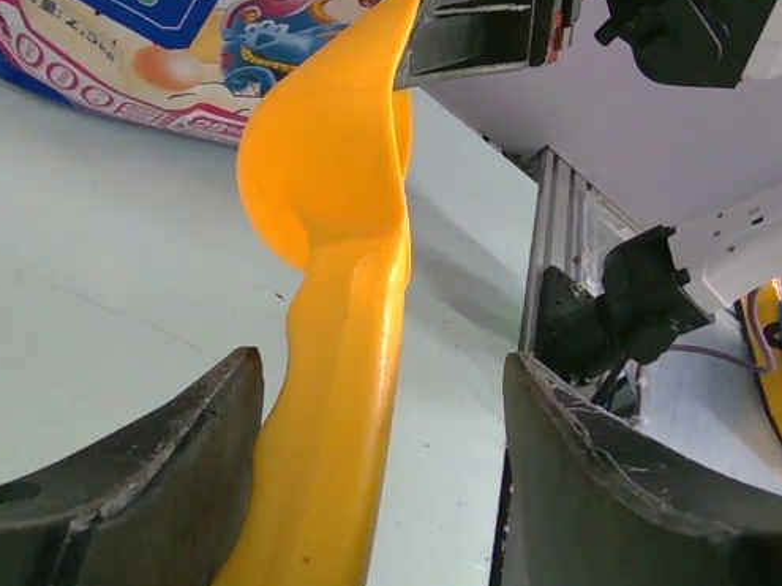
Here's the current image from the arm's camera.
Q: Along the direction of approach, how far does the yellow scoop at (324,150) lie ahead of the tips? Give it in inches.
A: ~1.7 in
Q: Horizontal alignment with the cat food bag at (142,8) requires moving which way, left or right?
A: left
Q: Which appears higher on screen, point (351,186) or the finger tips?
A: point (351,186)
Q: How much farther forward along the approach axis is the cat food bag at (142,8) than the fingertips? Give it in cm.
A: ~24.6 cm
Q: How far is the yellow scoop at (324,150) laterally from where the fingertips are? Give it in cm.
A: left: 1.4 cm
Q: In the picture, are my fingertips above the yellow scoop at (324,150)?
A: no
